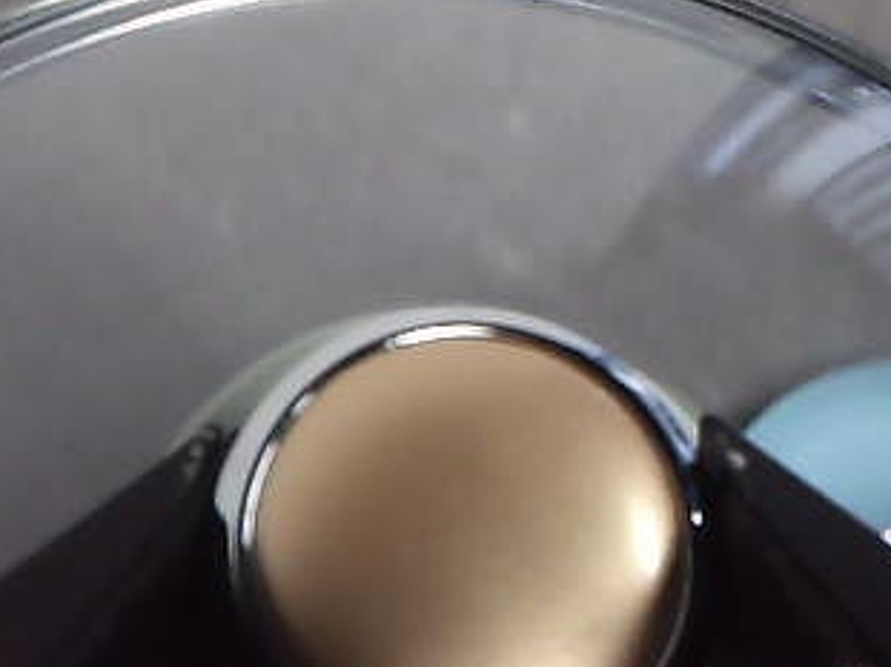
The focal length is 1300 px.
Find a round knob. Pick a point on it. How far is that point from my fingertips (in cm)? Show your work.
Where the fingertips would meet: pixel (461, 464), depth: about 13.3 cm
Round knob: pixel (465, 553), depth: about 10.1 cm
Forward = object depth - fingertip depth = 10.1 - 13.3 = -3.2 cm
Right of the fingertips: about 0.0 cm
Down from the fingertips: about 0.1 cm
Straight-line distance = sqrt(forward^2 + right^2 + down^2) = sqrt((-3.2)^2 + 0.0^2 + 0.1^2) = 3.2 cm
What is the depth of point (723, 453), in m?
0.12
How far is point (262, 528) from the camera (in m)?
0.10
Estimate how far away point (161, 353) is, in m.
0.49
